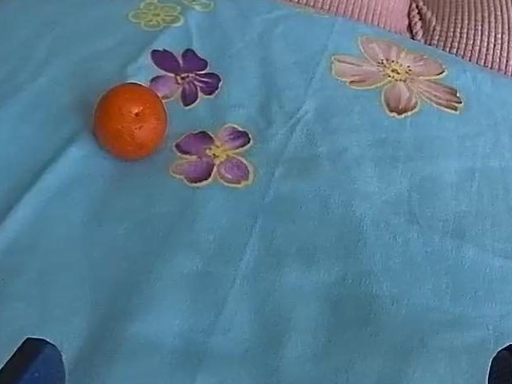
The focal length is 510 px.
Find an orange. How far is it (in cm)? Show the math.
Location: (131, 121)
Edge pixels: (123, 160), (136, 84)
Span in the image = sqrt((136 - 123)^2 + (160 - 84)^2) = 77 px
True span ≈ 3.7 cm
Distance = focal length * true span / span in the image = 510 * 3.7 / 77 = 24.5 cm
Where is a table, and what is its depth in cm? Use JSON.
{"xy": [348, 240], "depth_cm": 23.0}
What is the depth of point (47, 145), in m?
0.234
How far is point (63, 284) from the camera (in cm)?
19.1
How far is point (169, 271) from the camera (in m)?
0.204
